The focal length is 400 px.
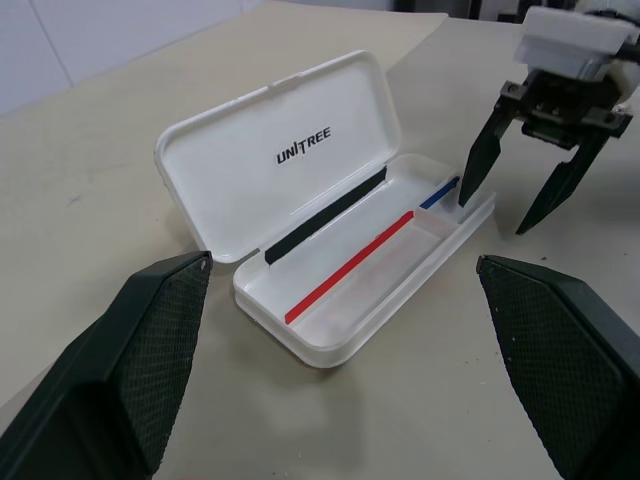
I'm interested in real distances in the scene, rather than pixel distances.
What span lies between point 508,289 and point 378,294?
0.522 ft

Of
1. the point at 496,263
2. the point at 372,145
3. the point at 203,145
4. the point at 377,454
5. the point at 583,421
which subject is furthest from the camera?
the point at 372,145

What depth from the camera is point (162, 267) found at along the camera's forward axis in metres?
0.083

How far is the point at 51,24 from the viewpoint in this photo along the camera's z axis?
21.54 inches

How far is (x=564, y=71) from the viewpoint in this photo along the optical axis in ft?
0.703

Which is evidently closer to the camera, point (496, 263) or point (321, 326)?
point (496, 263)

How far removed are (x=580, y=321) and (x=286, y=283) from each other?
20.5 centimetres

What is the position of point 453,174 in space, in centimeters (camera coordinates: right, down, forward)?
(10.7, -5.3, 31.6)

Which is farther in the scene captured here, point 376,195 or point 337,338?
point 376,195

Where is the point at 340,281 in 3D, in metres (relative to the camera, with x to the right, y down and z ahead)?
(0.014, 0.026, 0.257)

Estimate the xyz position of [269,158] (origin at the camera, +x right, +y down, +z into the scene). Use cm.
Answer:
(-3.3, -5.5, 26.4)

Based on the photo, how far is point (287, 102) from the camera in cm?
26.5

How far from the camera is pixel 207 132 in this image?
23.5 centimetres

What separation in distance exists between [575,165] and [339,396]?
7.97 inches

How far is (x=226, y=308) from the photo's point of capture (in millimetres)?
252

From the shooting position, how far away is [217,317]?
9.72 inches

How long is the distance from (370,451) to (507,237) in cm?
17.4

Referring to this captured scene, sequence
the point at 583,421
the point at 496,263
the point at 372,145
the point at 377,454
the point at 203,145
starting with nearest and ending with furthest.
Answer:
the point at 583,421 < the point at 496,263 < the point at 377,454 < the point at 203,145 < the point at 372,145

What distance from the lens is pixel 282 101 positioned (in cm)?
26.3

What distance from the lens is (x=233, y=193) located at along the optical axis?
0.825 feet

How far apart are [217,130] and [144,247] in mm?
126

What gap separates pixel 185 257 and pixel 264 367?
0.140 m

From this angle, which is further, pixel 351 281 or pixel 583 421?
pixel 351 281
